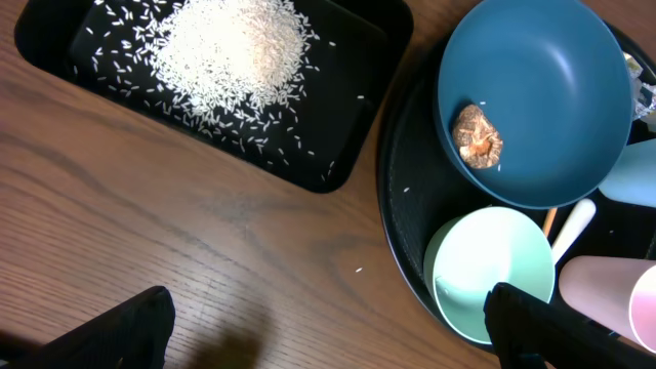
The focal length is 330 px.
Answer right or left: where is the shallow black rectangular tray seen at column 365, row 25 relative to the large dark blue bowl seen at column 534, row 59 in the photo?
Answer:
left
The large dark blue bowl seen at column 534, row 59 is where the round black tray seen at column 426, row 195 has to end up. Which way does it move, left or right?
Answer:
right
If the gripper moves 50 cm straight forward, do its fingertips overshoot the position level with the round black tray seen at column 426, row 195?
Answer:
yes
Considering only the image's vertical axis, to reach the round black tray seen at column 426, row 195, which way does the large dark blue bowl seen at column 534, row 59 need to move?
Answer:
down
